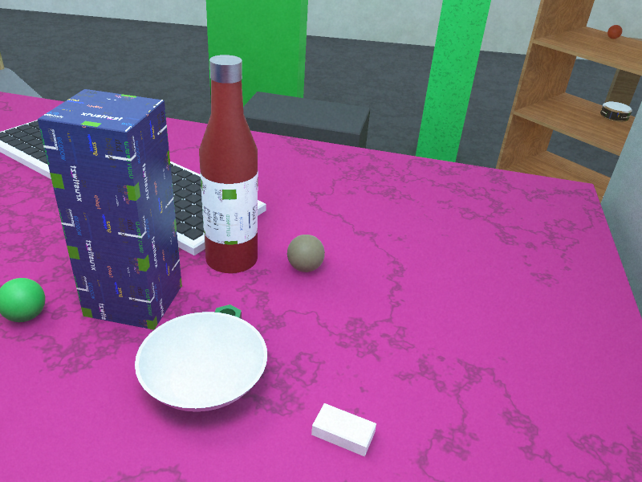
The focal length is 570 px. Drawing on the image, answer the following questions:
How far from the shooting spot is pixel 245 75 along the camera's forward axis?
2504mm

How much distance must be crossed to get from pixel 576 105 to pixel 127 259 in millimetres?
1734

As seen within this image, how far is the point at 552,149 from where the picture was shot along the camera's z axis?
264.5 cm

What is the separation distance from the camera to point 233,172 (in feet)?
1.879

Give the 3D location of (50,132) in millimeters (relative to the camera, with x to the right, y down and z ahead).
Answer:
(-216, -86, 458)

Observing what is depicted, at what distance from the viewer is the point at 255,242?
25.43 inches

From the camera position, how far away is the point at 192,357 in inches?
20.97

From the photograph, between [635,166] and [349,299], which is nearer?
[349,299]

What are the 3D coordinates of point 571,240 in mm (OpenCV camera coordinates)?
(327, -1, 747)

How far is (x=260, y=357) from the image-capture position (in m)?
0.509

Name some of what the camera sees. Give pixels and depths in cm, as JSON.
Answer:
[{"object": "ball", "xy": [306, 253], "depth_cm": 62.8}, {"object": "block", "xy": [343, 429], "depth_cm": 46.5}, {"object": "bowl", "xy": [201, 361], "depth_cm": 53.0}]

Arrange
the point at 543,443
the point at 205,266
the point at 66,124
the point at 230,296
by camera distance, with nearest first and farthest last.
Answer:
the point at 66,124
the point at 543,443
the point at 230,296
the point at 205,266

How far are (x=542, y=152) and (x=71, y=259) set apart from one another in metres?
1.878

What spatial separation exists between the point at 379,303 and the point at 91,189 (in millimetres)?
311

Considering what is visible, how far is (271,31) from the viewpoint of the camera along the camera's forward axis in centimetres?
237.5

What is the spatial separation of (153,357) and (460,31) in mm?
1979

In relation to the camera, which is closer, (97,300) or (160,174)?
(160,174)

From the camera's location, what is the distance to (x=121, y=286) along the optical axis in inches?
21.20
